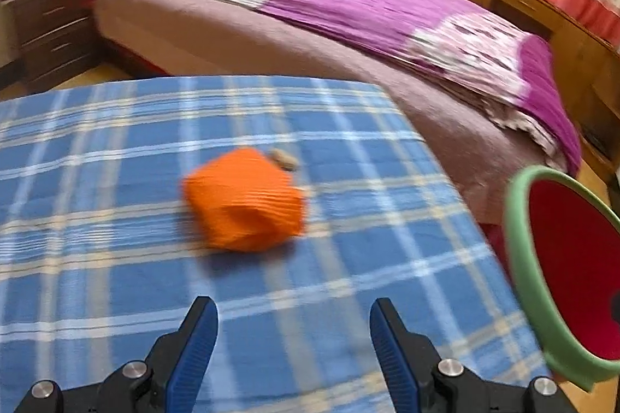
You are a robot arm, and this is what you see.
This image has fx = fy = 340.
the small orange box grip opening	0.065 meters
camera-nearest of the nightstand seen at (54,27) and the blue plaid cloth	The blue plaid cloth
